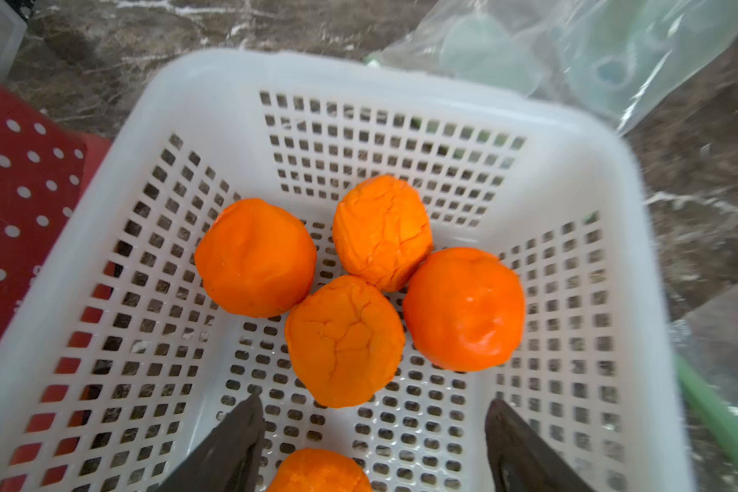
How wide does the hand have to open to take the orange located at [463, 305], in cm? 6.7cm
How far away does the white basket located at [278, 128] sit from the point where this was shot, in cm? 18.7cm
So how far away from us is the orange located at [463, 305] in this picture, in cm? 15.5cm
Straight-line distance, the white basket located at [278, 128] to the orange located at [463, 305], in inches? 6.1in
